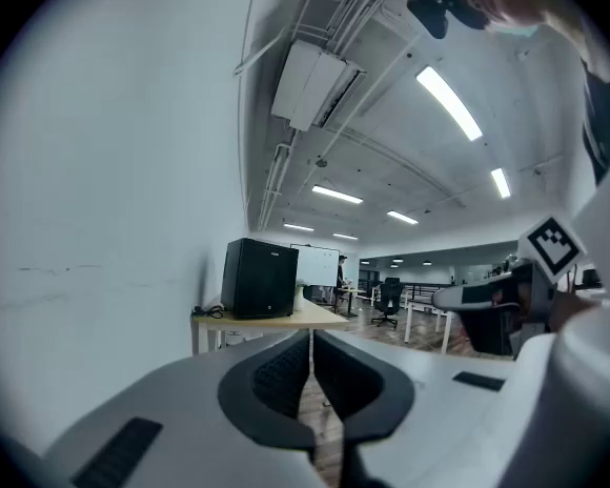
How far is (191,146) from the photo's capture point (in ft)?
1.78

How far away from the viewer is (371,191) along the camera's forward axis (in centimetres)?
459.8

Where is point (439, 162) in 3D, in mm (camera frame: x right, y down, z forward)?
(2885, -1823, 2619)

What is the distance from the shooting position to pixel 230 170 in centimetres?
138.0

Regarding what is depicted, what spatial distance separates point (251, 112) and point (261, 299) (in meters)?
2.13

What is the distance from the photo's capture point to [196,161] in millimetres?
626

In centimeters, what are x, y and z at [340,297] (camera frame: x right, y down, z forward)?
(110.5, 167.3, 475.3)

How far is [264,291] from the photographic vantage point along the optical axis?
99.2 centimetres

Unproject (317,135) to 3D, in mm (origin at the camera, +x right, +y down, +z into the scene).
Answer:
(224, -2172, 2830)

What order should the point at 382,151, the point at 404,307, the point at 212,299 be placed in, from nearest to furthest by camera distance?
the point at 212,299 < the point at 382,151 < the point at 404,307

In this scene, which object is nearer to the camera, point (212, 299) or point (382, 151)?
point (212, 299)

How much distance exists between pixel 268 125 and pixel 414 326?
5544 millimetres

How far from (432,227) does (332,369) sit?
6536 mm

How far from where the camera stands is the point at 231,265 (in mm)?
1031

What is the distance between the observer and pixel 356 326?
11.071ft

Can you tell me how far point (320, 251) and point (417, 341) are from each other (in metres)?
2.92

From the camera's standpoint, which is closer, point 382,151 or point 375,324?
point 382,151

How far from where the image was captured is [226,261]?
3.822 feet

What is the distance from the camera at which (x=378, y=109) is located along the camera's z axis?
1942mm

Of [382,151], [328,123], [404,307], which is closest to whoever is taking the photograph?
[328,123]

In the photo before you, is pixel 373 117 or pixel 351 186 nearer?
pixel 373 117

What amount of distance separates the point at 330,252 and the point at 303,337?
3963mm

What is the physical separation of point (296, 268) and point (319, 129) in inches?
111.77
